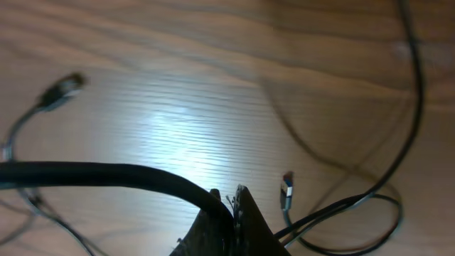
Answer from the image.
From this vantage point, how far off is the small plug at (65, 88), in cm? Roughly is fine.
It's 20 cm away.
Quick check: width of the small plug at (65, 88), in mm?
Probably around 16 mm.
